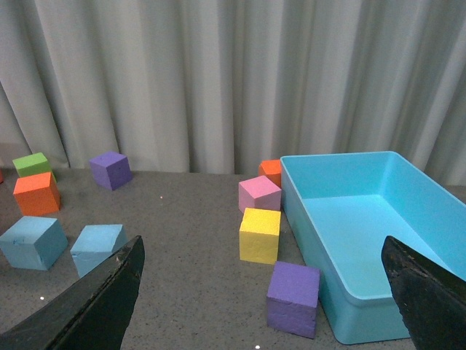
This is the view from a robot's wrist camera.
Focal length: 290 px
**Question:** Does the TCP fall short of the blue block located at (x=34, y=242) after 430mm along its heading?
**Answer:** No.

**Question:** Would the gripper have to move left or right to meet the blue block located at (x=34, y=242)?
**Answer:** Easy: left.

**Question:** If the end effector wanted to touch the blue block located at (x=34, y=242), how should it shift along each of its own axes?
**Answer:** You'd move 299mm left, 221mm down and 239mm forward.

